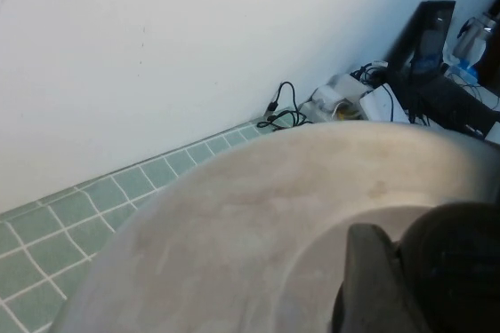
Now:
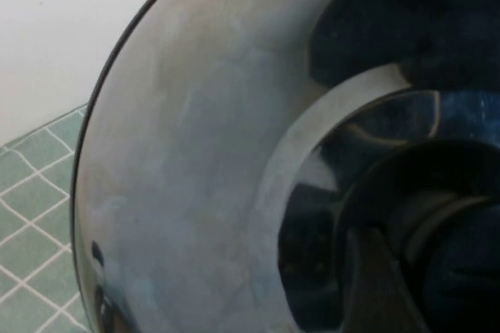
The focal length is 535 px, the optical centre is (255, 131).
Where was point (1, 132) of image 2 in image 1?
[77, 174]
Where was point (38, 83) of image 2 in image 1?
[116, 138]
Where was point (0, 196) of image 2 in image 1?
[67, 230]
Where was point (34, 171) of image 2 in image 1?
[96, 213]
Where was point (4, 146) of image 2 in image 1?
[75, 187]
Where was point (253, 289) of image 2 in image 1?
out of view
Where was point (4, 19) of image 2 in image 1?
[108, 84]
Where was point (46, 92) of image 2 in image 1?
[120, 146]
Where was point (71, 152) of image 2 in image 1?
[128, 201]
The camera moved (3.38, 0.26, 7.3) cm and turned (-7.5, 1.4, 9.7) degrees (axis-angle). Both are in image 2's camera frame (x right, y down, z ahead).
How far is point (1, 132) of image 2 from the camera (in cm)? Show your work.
In image 1: (77, 174)
Lens distortion: small
With the camera's turn undone = (77, 174) rotated by (7.5, -1.4, -9.7) degrees = (67, 135)
Shift in x = 67 - 1 = 66 px
Pixels from centre = 67 - 255 = -188 px
Depth = (focal length * move right - pixels from centre * move ahead) / shift = (535 * 3.38 - (-188) * 7.3) / 66 = (1808.3 - (-1372.4)) / 66 = 3180.7 / 66 = 48.2 cm
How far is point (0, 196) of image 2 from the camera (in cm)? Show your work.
In image 1: (67, 230)
Lens distortion: small
With the camera's turn undone = (67, 230) rotated by (7.5, -1.4, -9.7) degrees = (69, 191)
Shift in x = 69 - 0 = 69 px
Pixels from centre = 69 - 255 = -186 px
Depth = (focal length * move right - pixels from centre * move ahead) / shift = (535 * 3.38 - (-186) * 7.3) / 69 = (1808.3 - (-1357.8)) / 69 = 3166.1 / 69 = 45.9 cm
